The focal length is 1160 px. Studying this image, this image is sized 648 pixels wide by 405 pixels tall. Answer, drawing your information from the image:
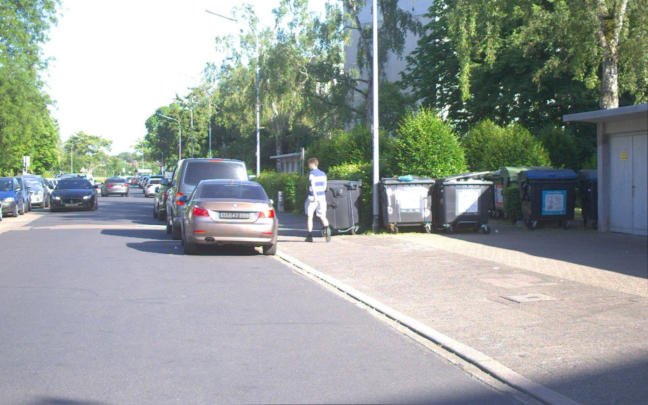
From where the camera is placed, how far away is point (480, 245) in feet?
77.0

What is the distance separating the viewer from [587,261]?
64.2ft

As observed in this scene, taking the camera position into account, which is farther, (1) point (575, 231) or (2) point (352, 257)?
(1) point (575, 231)

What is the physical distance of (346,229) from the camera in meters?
27.6

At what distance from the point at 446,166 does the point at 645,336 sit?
16814 mm

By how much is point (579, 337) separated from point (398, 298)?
421cm

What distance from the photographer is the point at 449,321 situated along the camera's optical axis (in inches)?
496

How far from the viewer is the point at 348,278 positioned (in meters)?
17.7

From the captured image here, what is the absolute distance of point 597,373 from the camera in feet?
30.2

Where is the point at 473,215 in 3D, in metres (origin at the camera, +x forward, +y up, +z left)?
(26.68, -0.39, -3.50)

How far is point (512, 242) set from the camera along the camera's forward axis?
24.8 meters

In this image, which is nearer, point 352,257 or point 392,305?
point 392,305

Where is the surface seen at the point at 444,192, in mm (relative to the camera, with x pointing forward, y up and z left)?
(26861, 131, -2857)

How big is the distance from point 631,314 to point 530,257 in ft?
26.6

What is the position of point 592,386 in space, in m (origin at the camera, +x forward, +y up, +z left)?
(8.76, -1.42, -2.05)

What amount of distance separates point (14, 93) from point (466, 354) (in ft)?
240

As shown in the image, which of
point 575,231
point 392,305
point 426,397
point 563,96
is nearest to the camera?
point 426,397

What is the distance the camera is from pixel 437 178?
1086 inches

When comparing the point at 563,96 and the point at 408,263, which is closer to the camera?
the point at 408,263

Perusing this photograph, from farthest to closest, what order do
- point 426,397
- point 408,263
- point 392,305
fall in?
1. point 408,263
2. point 392,305
3. point 426,397

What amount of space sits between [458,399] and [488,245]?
15.4m

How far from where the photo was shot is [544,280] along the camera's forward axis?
16.2 m

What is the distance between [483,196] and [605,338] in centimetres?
1586
